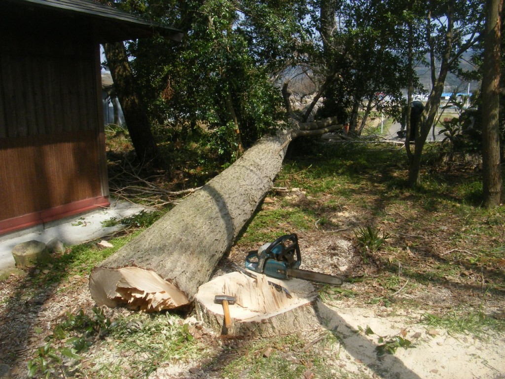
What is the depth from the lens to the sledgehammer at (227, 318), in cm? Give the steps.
Opposite edges: (233, 296), (227, 332)
Physical size across the line of sight ~ 30.0 cm
Apparent size = sqrt((233 - 227)**2 + (332 - 296)**2) = 36 px
Focal length ~ 440 px
Depth = focal length * physical size / apparent size = 440 * 30.0 / 36 = 366.7 cm
